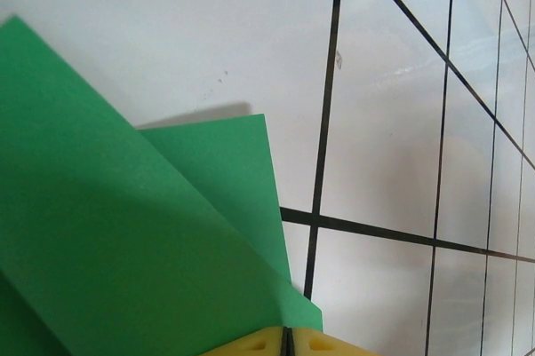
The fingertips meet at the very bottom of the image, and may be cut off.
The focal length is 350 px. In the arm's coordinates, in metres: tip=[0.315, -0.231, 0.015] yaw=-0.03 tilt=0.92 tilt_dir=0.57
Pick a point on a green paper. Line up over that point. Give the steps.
Green paper: at (140, 279)
Where the gripper would land: (267, 336)
Error right in the image ≈ -0.038 m
Error up in the image ≈ 0.022 m
Image right, in the arm's axes = (cos(yaw), sin(yaw)) = (cos(-0.03), sin(-0.03)) = (1.000, -0.030)
Image up, in the arm's axes = (-sin(yaw), cos(yaw)) = (0.030, 1.000)
Move = error right × image right + error up × image up = -0.038 × (1.000, -0.030) + 0.022 × (0.030, 1.000) = (-0.037, 0.023) m
Goal = tip + move = (0.315, -0.231) + (-0.037, 0.023) = (0.278, -0.208) m
Length of the move = √((-0.037)² + 0.023²) = 0.044 m
Lined up to begin with (within 0.02 m)? 0.044 ≥ 0.02, so no
